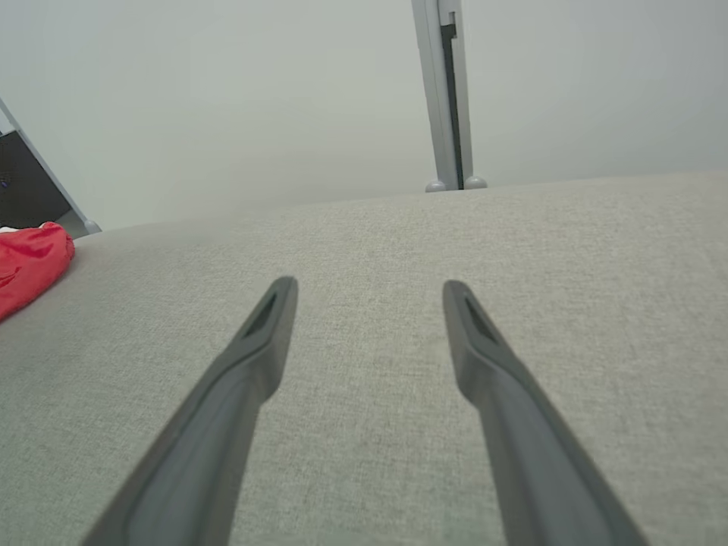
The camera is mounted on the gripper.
Question: In terms of distance to the camera, which is greater: the surface at <449, 400> or the surface at <544, 95>?
Answer: The surface at <544, 95>.

Question: What's the distance to the surface at <445, 136> from the camera position?
Answer: Roughly 25.2 inches.

Question: How far does the surface at <317, 67> lie from the point of view of this shot?
Answer: Roughly 24.6 inches.

Question: Determine whether the surface at <519, 205> or the surface at <294, 40> is closer to the camera.
Answer: The surface at <519, 205>.

Question: Please report the distance between the lens and the surface at <591, 415>.
Answer: Roughly 6.5 inches.

